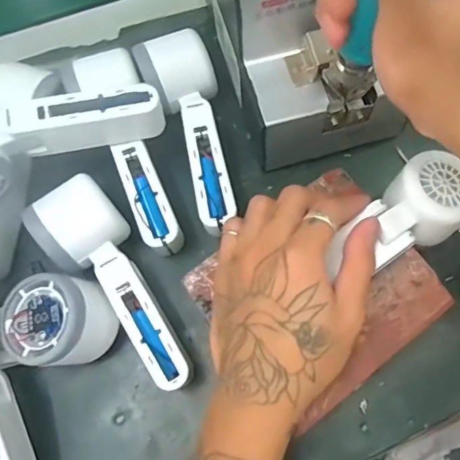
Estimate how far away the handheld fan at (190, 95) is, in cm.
38.0
